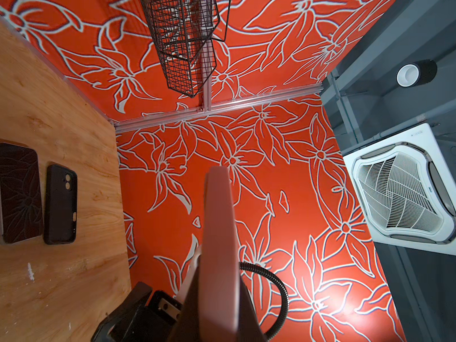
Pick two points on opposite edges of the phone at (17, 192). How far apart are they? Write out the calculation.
Actual span ~ 14.7 cm
Edge pixels: (13, 144), (21, 240)
Span in pixels = sqrt((21 - 13)**2 + (240 - 144)**2) = 96 px
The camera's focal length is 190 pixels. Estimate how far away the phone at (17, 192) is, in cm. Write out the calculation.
Distance from the camera = focal length * actual span / span in pixels = 190 * 14.7 / 96 = 29.1 cm
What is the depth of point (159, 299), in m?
0.245
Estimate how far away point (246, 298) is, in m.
0.070
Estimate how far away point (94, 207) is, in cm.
52.4
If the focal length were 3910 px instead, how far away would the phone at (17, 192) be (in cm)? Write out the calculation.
Distance from the camera = focal length * actual span / span in pixels = 3910 * 14.7 / 96 = 598.7 cm
